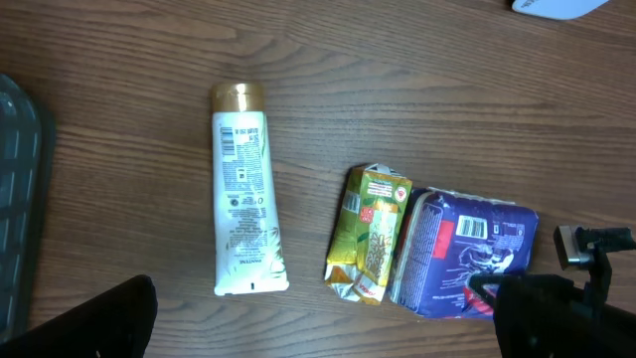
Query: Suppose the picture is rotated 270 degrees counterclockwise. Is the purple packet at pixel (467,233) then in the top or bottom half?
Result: bottom
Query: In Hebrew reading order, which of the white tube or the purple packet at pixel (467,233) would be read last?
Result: the white tube
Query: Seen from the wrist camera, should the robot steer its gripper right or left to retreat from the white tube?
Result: right
